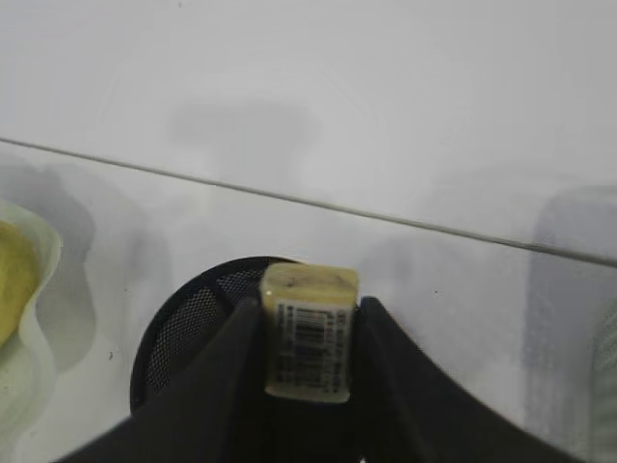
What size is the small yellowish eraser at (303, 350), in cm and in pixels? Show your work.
Real size: about 3.2 cm
Edges: (299, 400), (311, 264)
Apparent size = sqrt((311 - 299)^2 + (400 - 264)^2) = 137 px
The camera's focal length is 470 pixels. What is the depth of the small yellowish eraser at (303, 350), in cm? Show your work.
Depth = focal length * real size / apparent size = 470 * 3.2 / 137 = 11.0 cm
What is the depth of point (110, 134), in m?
0.327
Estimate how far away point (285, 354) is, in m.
0.111
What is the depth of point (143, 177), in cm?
31.2
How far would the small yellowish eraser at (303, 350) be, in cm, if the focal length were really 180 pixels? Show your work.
Depth = focal length * real size / apparent size = 180 * 3.2 / 137 = 4.2 cm
